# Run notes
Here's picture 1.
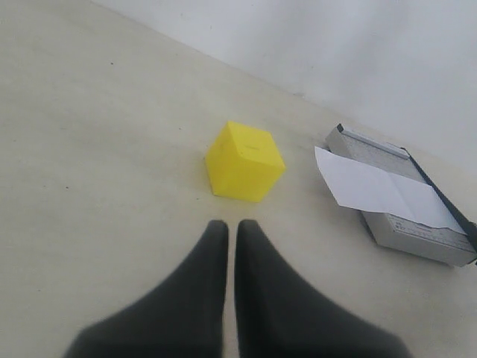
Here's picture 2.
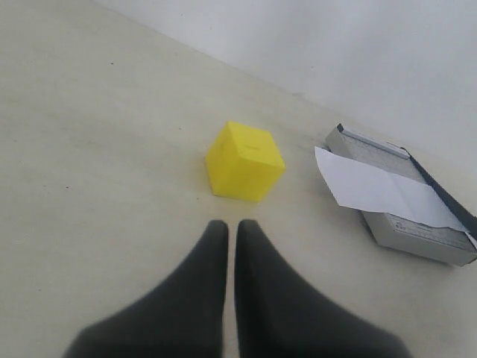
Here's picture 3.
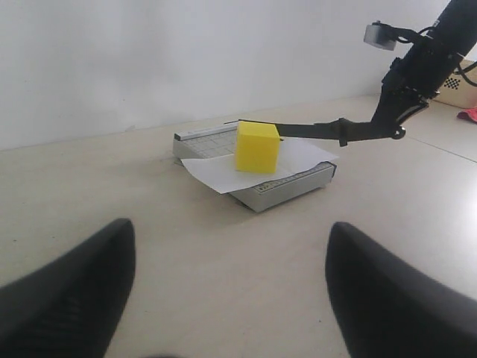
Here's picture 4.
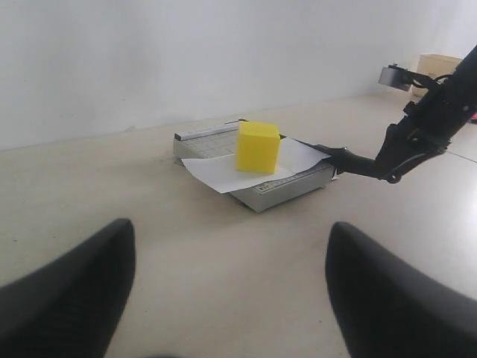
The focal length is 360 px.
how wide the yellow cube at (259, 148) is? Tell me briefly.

The estimated width of the yellow cube at (259, 148) is 6.5cm.

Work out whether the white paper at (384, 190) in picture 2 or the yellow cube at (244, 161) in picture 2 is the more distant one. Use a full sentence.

For the white paper at (384, 190) in picture 2 versus the yellow cube at (244, 161) in picture 2, the deeper object is the white paper.

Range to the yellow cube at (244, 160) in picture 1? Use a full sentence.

Seen from the camera, the yellow cube at (244, 160) in picture 1 lies at a depth of 36.3cm.

